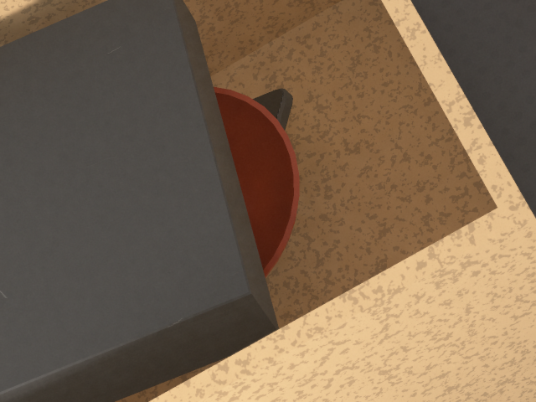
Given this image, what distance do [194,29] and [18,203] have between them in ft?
0.471

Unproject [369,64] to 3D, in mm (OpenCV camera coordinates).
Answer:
(61, -81, 995)

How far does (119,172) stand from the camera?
81.2 centimetres

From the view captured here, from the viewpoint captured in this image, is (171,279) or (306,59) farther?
(306,59)

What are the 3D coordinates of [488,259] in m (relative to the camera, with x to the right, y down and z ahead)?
(0.093, 0.025, 0.703)

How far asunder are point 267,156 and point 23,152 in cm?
12.7

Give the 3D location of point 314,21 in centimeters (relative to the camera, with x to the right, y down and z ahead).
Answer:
(2.8, -11.0, 102.0)

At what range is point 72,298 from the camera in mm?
779

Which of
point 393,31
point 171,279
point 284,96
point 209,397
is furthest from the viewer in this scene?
point 393,31

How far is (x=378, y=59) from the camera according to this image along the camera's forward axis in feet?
3.261

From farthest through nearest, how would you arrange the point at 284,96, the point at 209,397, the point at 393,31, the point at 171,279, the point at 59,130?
the point at 393,31, the point at 284,96, the point at 59,130, the point at 171,279, the point at 209,397

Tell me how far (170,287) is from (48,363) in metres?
0.066

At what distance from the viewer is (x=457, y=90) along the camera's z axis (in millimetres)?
720

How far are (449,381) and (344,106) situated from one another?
9.55 inches

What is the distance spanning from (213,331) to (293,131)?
258mm

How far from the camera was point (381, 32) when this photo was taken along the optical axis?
100.1cm

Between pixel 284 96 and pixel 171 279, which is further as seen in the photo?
pixel 284 96

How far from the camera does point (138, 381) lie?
780mm

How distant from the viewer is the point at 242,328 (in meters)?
0.766

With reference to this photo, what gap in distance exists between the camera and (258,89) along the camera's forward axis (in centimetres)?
101.5

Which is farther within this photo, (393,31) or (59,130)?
(393,31)

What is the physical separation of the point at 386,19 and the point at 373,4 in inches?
0.56

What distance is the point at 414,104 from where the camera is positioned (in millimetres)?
974
